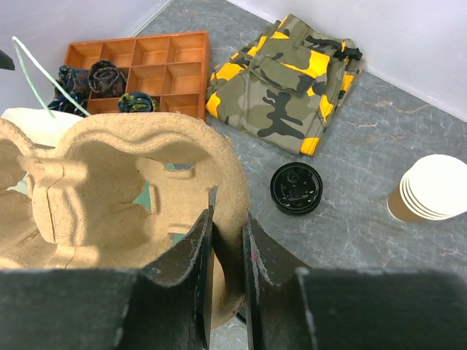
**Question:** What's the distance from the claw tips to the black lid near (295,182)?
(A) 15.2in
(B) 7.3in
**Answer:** A

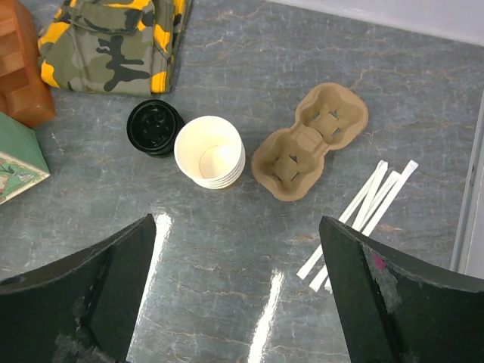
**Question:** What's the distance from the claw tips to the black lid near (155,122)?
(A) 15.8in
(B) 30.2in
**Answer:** A

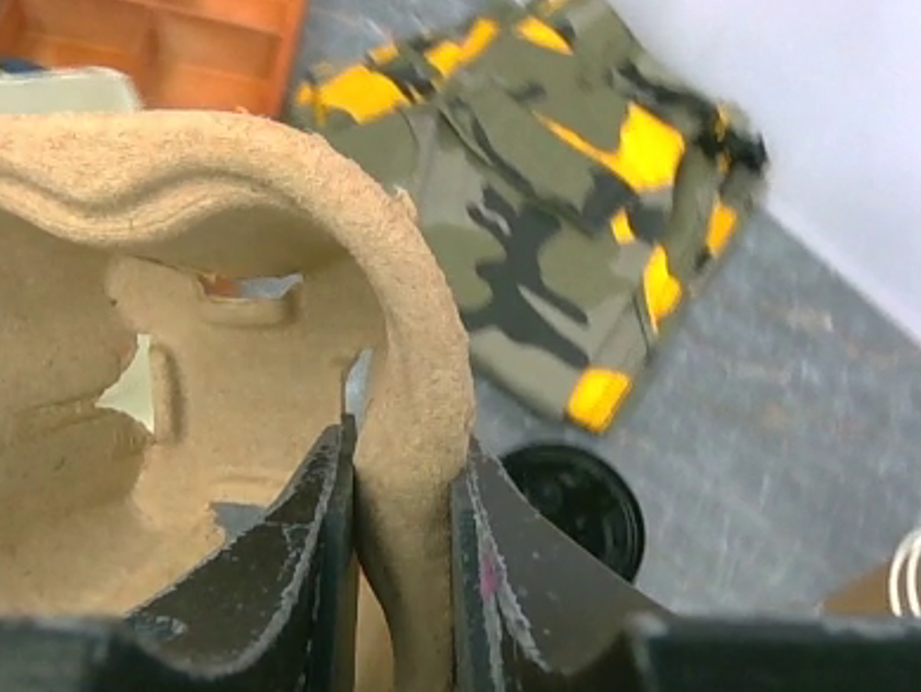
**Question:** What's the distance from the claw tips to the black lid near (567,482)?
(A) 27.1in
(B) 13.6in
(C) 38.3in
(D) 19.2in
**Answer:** B

